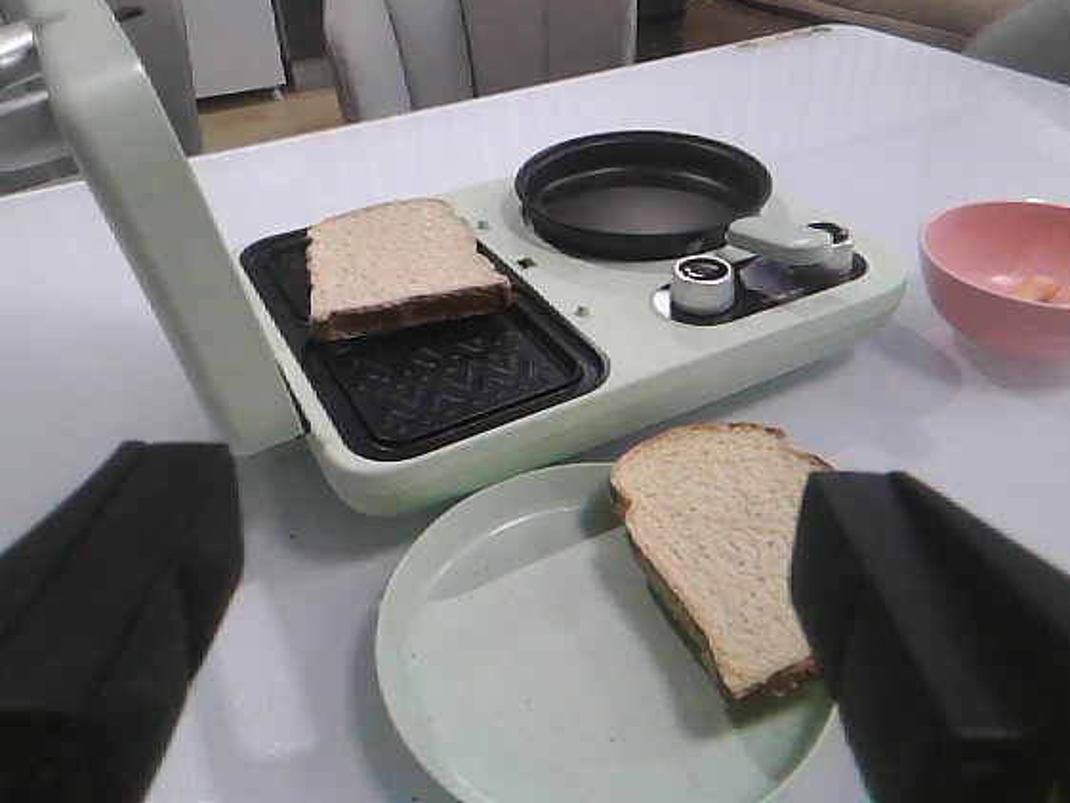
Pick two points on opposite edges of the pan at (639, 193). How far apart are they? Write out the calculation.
Physical size ≈ 15.8 cm
Opposite edges: (519, 195), (769, 195)
Apparent size = 769 − 519 = 250 px
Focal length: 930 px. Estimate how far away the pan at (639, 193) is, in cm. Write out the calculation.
Distance from the camera = focal length × physical size ÷ apparent size = 930 × 15.8 ÷ 250 = 58.8 cm
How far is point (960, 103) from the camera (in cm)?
91.6
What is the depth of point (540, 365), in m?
0.476
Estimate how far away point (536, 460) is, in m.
0.449
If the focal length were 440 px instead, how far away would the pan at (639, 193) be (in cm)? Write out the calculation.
Distance from the camera = focal length × physical size ÷ apparent size = 440 × 15.8 ÷ 250 = 27.8 cm
